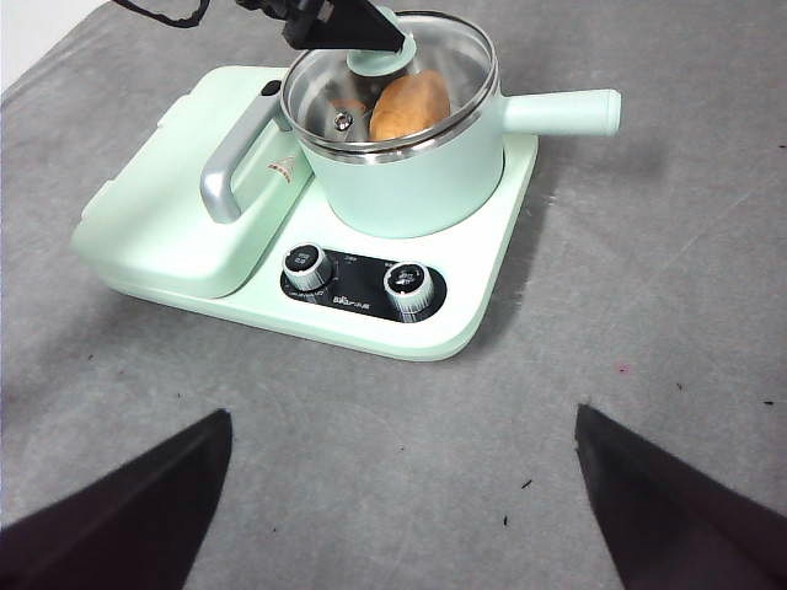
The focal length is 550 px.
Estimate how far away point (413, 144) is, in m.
0.361
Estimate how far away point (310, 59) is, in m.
0.423
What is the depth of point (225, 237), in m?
0.428
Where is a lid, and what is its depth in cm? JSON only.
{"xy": [455, 52], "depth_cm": 42.2}
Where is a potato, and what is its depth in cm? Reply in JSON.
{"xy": [413, 103], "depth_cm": 39.2}
